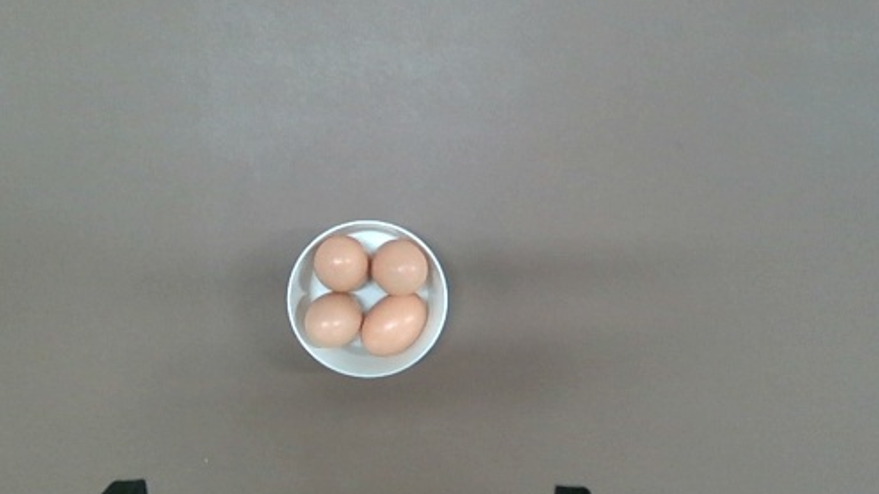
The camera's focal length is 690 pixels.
Input: If a list named the light-brown egg at pixel (x=400, y=269) as the compact one and the white bowl at pixel (x=352, y=361) as the bulky one, would the list contain an error?
Output: no
Input: With the white bowl at pixel (x=352, y=361) in the right hand and the light-brown egg at pixel (x=400, y=269) in the left, each pinched across its width, which hand has the smaller gap between its fingers, left arm or right arm?
Output: left arm
